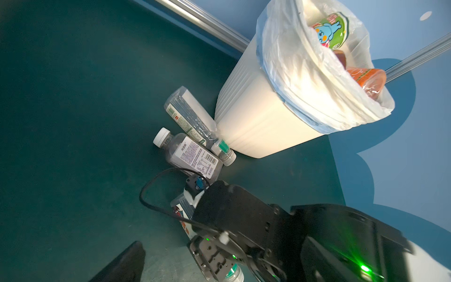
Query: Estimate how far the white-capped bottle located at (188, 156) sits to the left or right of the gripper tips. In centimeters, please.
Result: About 6.8cm to the left.
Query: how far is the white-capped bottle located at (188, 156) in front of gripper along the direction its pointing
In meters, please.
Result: Roughly 0.236m ahead of the tips.
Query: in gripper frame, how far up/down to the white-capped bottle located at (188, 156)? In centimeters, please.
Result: Go 6.6cm down.
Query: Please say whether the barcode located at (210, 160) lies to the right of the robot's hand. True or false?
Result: false
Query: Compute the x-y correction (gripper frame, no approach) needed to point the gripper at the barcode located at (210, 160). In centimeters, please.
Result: Move 2.2cm to the left and 8.4cm down.
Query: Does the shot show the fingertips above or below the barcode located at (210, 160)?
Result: In the shot, the fingertips are below the barcode located at (210, 160).
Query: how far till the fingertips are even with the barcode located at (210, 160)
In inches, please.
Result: Roughly 10.0in ahead of the tips.
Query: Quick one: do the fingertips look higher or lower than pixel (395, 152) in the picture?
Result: The fingertips are lower in the picture.
